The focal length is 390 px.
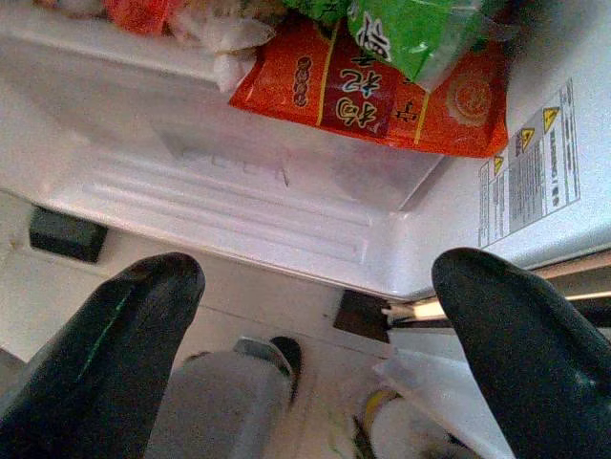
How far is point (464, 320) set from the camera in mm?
92

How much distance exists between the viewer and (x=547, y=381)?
6.5cm

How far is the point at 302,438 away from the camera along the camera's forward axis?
0.615 m

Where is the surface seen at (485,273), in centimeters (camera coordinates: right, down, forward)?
(3.9, 1.0, 8.3)

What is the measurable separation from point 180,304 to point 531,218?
6.32 inches

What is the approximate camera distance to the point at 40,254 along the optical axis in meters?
0.649

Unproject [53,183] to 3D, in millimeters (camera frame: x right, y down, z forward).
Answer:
(-330, -60, 510)

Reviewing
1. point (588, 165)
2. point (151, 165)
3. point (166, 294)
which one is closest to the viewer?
point (166, 294)

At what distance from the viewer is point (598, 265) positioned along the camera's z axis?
0.443 ft

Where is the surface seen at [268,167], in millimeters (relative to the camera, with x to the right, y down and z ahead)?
(-45, -77, 497)

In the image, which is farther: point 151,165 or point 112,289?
point 151,165

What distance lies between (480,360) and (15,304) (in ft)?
2.507

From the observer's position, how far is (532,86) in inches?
7.66

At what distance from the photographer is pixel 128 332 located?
0.066 meters

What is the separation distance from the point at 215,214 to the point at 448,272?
1.450ft

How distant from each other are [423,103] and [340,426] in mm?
549

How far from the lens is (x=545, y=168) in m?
0.172

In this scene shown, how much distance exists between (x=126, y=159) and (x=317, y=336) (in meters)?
0.386

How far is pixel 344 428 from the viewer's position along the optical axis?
617 mm

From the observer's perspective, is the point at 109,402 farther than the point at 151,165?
No

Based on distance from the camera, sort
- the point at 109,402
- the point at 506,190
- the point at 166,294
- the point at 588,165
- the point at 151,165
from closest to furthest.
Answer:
the point at 109,402 < the point at 166,294 < the point at 588,165 < the point at 506,190 < the point at 151,165

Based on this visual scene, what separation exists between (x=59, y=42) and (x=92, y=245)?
36.5 centimetres

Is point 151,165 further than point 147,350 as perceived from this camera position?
Yes
